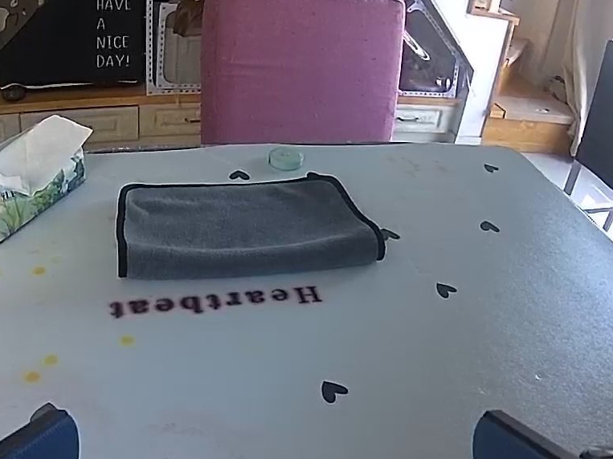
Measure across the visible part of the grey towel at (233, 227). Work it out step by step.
Physical span ≈ 29.4 cm
Opposite edges: (116, 234), (368, 219)
Apparent span = √((368 - 116)² + (234 - 219)²) = 252 px
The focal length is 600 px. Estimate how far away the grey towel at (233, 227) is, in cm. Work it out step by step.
Distance from the camera = focal length × physical span / apparent span = 600 × 29.4 / 252 = 70.0 cm
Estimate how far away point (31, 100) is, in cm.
217.8
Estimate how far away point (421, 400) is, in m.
0.532
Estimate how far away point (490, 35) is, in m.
2.408
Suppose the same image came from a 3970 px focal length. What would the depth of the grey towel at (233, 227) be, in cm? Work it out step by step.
Distance from the camera = focal length × physical span / apparent span = 3970 × 29.4 / 252 = 463.2 cm
